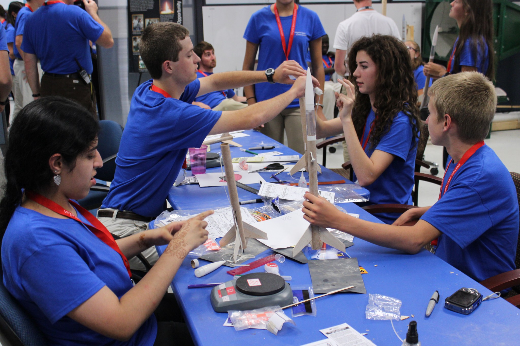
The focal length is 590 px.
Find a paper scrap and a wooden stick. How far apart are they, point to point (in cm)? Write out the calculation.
Paper scrap: at (290, 192), depth ≈ 218.9 cm
Wooden stick: at (319, 296), depth ≈ 146.9 cm
Difference in the image plane ≈ 24.0 cm
Depth difference = 218.9 - 146.9 = 72.0 cm
Total distance = √(difference in the image plane² + depth difference²) = √(24.0² + 72.0²) = 75.9 cm
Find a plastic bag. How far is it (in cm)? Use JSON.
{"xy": [259, 319], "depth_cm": 139.9}
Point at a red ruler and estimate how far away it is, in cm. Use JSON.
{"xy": [252, 265], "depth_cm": 163.8}
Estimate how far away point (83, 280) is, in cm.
131.2
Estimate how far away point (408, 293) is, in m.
1.476
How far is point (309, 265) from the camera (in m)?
1.631
